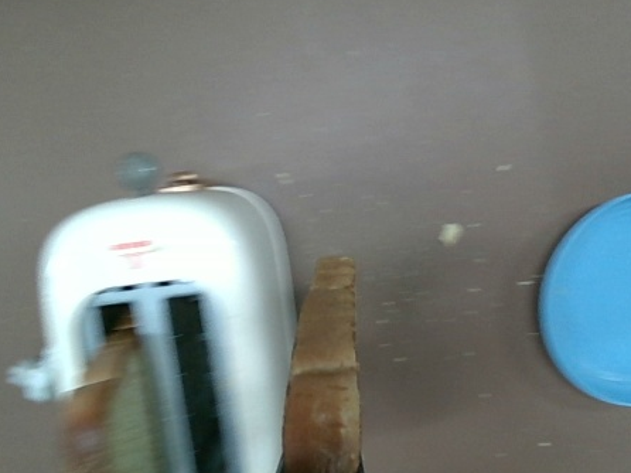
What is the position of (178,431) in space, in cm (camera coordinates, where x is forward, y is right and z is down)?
(34.7, -8.6, 12.3)

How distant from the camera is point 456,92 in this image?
0.474m

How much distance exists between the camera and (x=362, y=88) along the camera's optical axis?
1.560ft

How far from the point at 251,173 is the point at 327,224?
0.080 metres

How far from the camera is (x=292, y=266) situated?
492 millimetres

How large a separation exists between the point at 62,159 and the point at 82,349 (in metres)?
0.213

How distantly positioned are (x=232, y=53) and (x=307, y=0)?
0.077m

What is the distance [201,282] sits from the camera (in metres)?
0.332

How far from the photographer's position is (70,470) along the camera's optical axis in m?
0.263

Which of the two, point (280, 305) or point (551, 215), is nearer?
point (280, 305)

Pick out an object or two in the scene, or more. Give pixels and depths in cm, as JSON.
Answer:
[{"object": "brown bread slice", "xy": [324, 375], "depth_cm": 13.1}, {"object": "white toaster", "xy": [241, 282], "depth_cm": 33.7}]

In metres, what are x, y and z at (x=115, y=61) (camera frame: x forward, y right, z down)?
(0.478, -0.167, -0.146)

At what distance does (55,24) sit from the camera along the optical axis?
0.476 meters

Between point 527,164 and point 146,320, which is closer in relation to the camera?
point 146,320

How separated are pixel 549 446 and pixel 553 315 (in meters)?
0.134

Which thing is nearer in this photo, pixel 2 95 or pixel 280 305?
pixel 280 305

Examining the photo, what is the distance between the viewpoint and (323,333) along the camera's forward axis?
0.152 metres

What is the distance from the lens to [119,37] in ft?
1.561
